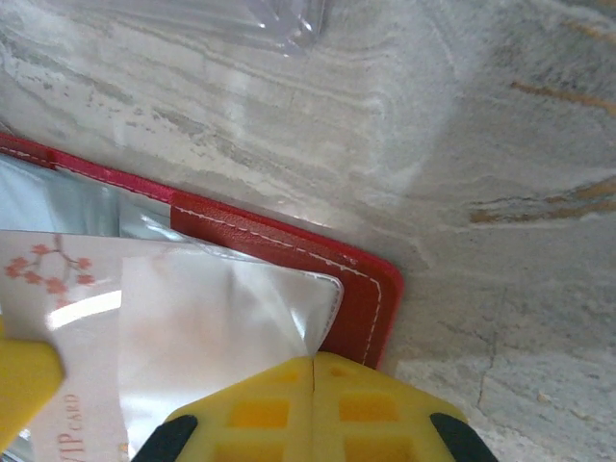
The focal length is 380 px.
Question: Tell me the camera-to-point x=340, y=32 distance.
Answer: 6.4 centimetres.

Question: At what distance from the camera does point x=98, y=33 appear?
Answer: 8.3 centimetres.

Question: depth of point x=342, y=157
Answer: 7.3 centimetres.

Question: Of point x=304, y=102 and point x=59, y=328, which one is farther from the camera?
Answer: Point x=59, y=328.

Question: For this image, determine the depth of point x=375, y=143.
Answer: 6.9 centimetres.

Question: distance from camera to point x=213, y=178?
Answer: 8.7 centimetres.

